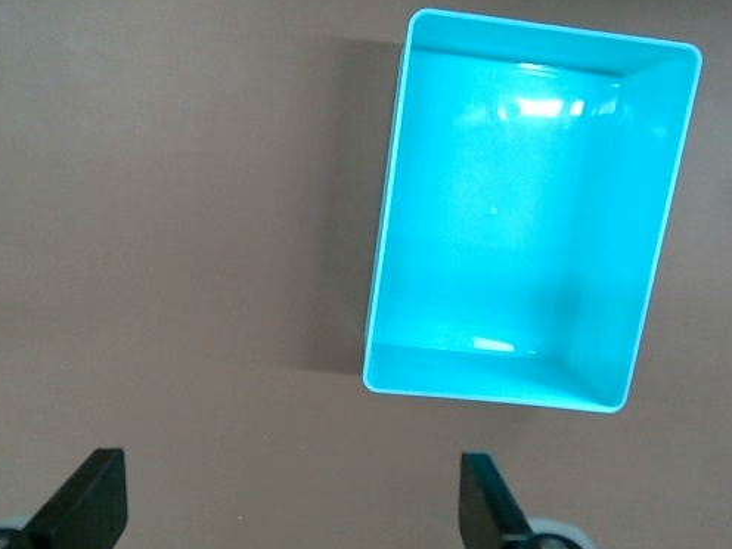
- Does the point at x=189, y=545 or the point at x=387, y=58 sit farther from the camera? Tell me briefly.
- The point at x=189, y=545 is more distant.
